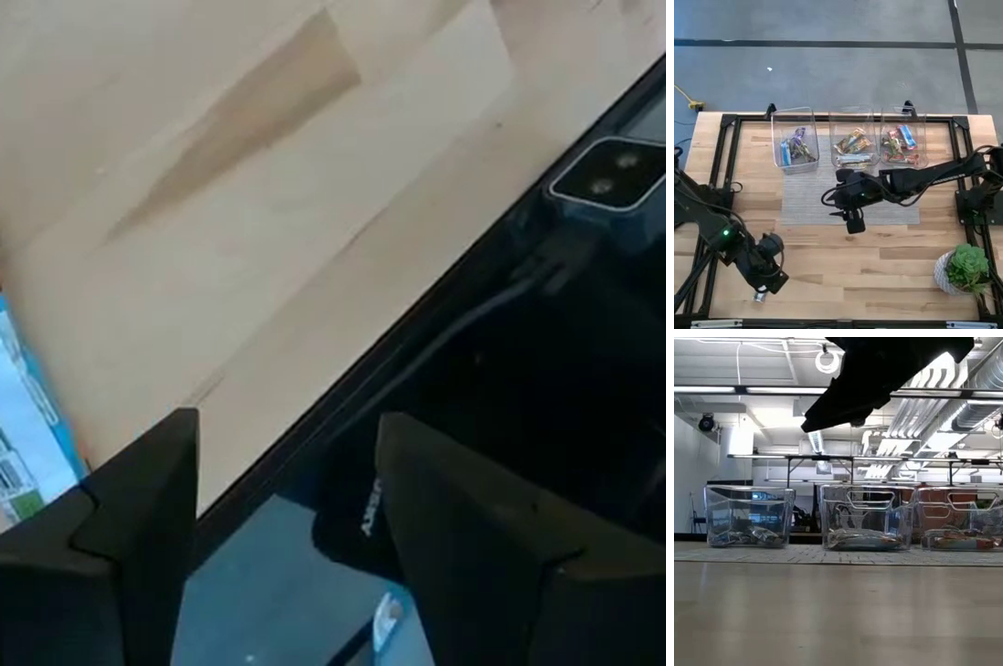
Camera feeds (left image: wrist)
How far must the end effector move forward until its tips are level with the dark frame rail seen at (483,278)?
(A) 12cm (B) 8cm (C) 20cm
(C) 20cm
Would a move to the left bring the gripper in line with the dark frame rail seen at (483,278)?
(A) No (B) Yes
(A) No
